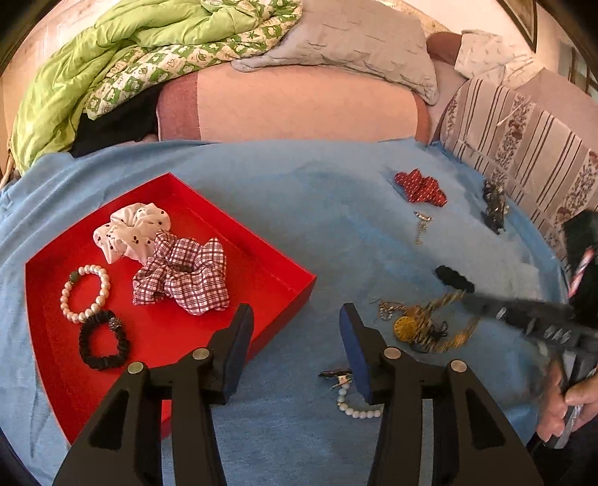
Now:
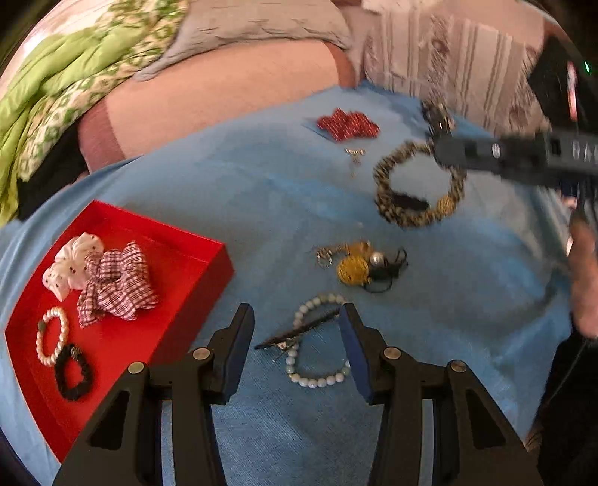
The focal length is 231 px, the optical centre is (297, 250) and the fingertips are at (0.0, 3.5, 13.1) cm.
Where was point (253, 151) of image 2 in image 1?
[336, 184]
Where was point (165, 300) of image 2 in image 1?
[235, 307]
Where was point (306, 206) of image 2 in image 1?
[377, 259]
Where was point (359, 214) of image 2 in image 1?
[419, 280]
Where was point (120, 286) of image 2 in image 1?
[196, 281]
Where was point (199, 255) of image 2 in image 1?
[280, 276]
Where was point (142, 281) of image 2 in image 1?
[222, 284]
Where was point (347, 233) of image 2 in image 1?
[407, 295]
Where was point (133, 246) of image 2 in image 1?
[216, 244]
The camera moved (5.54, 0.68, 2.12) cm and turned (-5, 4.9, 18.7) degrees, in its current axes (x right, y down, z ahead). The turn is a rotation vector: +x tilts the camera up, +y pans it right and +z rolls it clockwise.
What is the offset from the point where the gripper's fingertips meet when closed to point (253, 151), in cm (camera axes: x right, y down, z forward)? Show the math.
In image 1: (336, 184)
Lens distortion: too large to triangulate
Estimated depth ≈ 31.2 cm
Right of the camera ≈ -6.5 cm
Down from the camera ≈ -14.4 cm
From the fingertips = (right, down, depth) - fingertips = (-6.5, -14.4, 31.2) - (0.0, 3.5, 13.1) = (-6.5, -17.9, 18.1) cm
Between the fingers? no
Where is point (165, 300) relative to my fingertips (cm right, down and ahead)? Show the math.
In image 1: (235, 307)
Lens distortion: too large to triangulate
Estimated depth ≈ 16.2 cm
Right of the camera ≈ -10.7 cm
Down from the camera ≈ 4.1 cm
From the fingertips = (right, down, depth) - fingertips = (-10.7, 4.1, 16.2) - (0.0, 3.5, 13.1) = (-10.7, 0.6, 3.1) cm
Between the fingers? no
